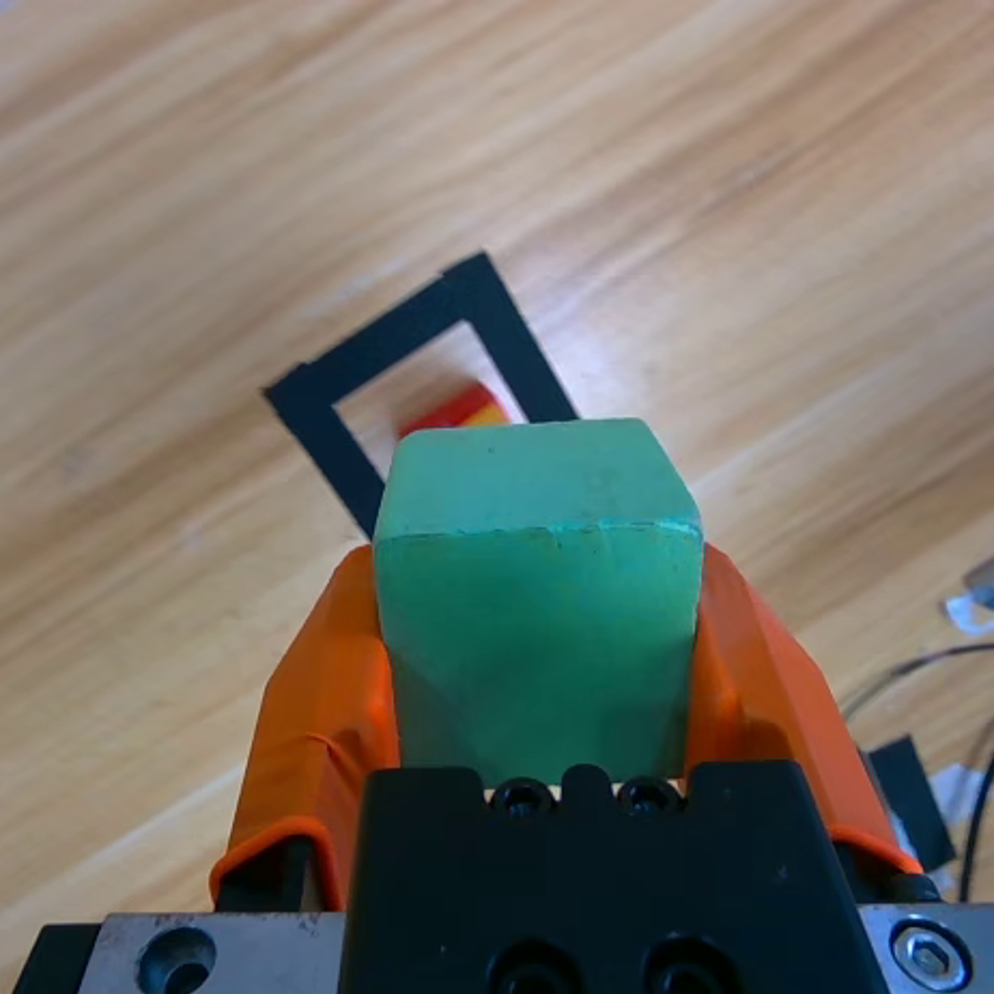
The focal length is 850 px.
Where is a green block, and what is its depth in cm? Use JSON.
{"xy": [536, 547], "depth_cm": 10.5}
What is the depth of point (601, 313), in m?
0.339
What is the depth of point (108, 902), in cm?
38.4
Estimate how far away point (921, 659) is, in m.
0.406
